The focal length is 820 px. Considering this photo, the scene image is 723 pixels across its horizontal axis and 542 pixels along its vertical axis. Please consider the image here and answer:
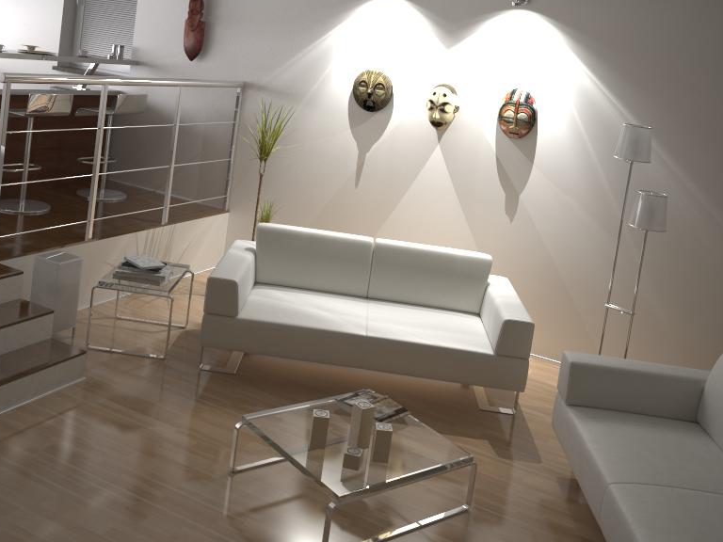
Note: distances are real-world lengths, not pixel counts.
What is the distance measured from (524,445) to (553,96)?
2249 mm

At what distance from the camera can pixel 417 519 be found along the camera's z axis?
3666 millimetres

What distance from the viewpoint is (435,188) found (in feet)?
19.2

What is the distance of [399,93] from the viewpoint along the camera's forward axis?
19.1 feet

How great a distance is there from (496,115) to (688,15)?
1362mm

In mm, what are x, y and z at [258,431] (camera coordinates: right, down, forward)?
(-437, 664, 3663)

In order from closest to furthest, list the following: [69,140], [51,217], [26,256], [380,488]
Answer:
[380,488]
[26,256]
[51,217]
[69,140]

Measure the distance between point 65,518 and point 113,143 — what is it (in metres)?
4.37

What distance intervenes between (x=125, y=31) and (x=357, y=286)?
11.5 feet

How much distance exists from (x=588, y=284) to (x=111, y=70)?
4.43 m

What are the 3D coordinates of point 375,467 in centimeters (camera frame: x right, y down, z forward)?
(5, 77, 350)

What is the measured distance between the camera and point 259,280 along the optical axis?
5.11 m

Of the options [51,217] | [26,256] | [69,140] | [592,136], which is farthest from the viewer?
[69,140]

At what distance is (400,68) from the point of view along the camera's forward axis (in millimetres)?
5781

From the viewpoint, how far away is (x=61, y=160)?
6.57 m

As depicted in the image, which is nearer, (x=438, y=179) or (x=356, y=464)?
(x=356, y=464)

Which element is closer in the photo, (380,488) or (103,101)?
(380,488)

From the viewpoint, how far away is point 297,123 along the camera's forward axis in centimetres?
623

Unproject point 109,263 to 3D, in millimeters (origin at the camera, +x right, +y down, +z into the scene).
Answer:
(-1667, -55, 5515)

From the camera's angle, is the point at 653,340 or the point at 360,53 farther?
the point at 360,53

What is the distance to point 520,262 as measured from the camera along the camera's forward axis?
5.68 m

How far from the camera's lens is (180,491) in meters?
3.60

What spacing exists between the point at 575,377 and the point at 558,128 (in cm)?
199
